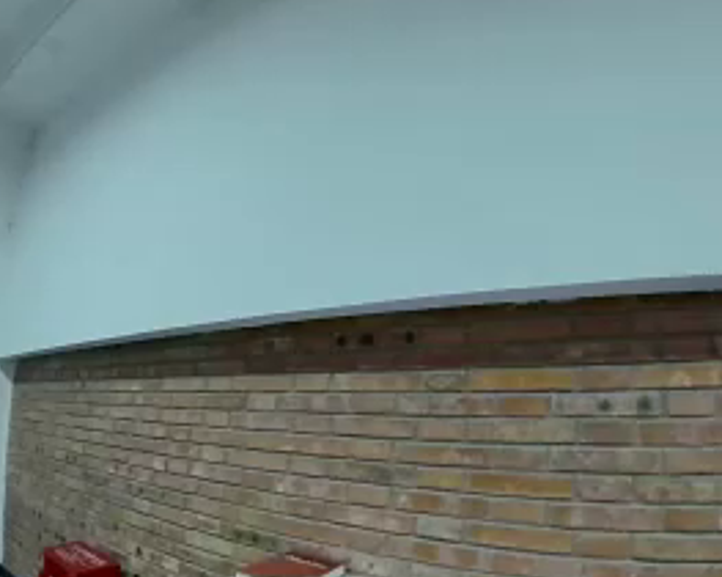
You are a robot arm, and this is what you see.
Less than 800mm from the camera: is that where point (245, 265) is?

No.

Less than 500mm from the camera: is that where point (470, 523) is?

No.

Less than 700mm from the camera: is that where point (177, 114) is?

No.

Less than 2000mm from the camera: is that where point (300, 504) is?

Yes.

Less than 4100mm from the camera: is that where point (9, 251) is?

Yes.

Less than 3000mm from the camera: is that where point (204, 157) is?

Yes.

